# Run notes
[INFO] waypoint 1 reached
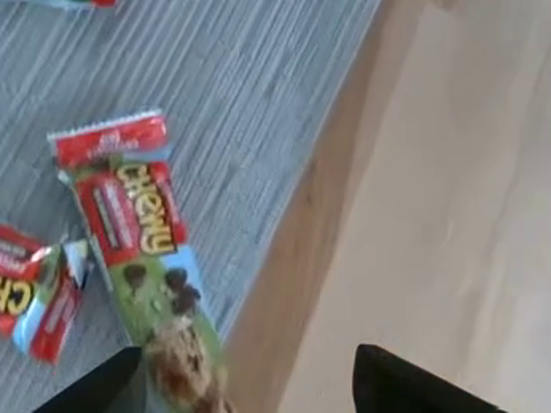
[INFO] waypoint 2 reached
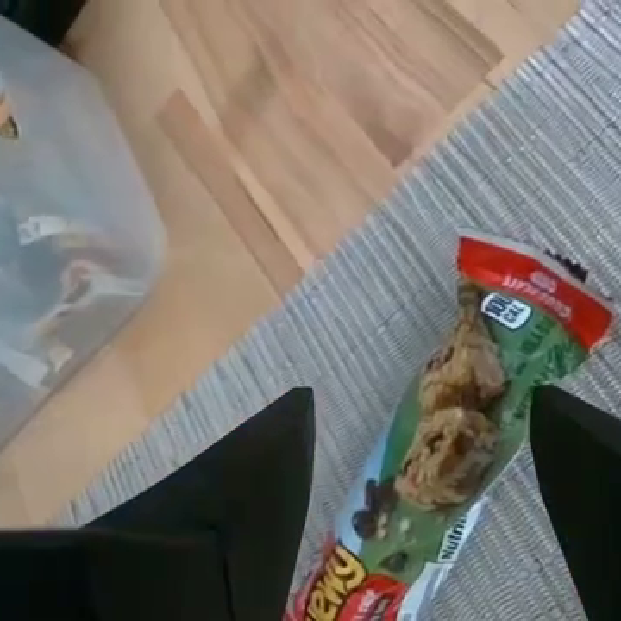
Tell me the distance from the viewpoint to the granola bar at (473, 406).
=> 12.8 centimeters.
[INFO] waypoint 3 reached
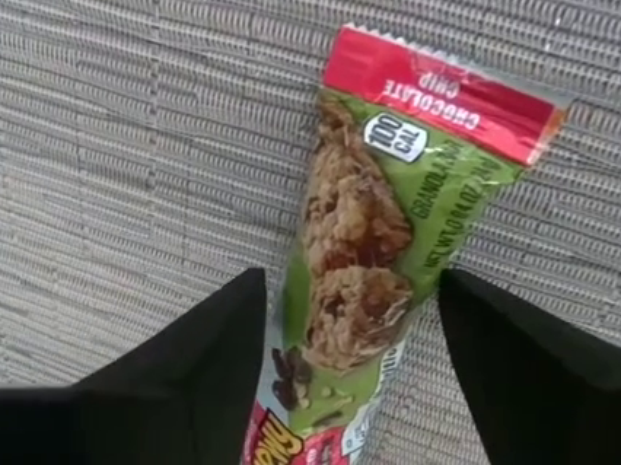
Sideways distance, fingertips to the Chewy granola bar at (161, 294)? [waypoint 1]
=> Left 2.4 centimeters.
